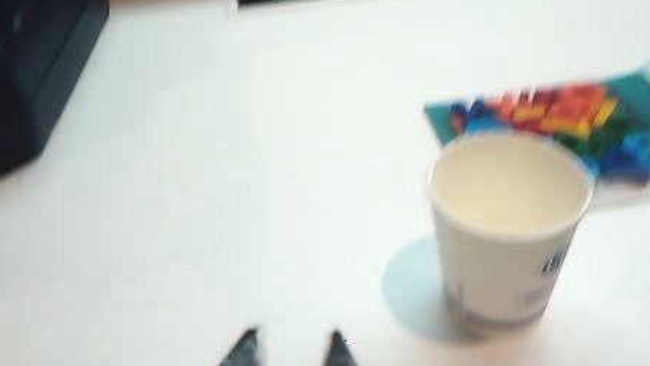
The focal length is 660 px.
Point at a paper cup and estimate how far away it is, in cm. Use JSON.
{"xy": [510, 193], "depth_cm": 34.9}
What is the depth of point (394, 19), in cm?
61.8
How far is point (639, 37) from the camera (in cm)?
57.5
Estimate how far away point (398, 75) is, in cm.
54.1
